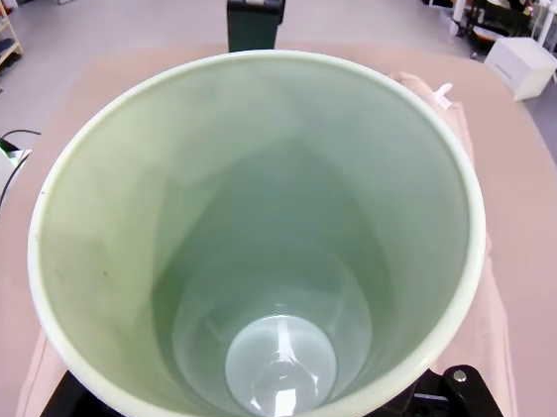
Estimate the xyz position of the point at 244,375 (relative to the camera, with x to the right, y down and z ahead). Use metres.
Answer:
(-0.017, 0.083, 0.166)

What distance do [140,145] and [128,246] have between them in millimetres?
33

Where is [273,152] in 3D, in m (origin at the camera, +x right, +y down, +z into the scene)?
(-0.002, -0.020, 0.124)

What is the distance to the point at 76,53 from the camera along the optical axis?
215.8 cm

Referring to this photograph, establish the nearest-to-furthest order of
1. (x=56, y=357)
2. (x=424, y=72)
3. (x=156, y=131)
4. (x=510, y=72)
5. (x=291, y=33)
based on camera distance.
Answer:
(x=156, y=131)
(x=56, y=357)
(x=424, y=72)
(x=510, y=72)
(x=291, y=33)

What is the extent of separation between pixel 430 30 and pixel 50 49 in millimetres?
2922

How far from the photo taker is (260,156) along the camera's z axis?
0.409ft

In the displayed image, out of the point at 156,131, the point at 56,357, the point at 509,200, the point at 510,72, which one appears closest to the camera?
the point at 156,131

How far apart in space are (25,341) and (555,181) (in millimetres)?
522

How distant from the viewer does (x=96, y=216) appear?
0.317 ft

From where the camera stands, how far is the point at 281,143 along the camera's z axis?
0.399ft

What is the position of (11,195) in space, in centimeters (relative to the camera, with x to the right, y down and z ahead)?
(-28.7, -1.5, 31.3)

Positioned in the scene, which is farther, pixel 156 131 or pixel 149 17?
pixel 149 17

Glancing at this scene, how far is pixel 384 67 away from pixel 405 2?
2744 mm

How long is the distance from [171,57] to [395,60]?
289mm

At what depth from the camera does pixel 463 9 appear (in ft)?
6.705

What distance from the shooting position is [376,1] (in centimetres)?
244.9

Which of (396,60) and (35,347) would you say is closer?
(35,347)

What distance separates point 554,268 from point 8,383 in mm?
466

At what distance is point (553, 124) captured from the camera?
1.678 metres

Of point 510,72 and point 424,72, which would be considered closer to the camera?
point 424,72

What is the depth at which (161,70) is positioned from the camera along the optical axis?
0.414 meters

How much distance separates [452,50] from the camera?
2071 mm
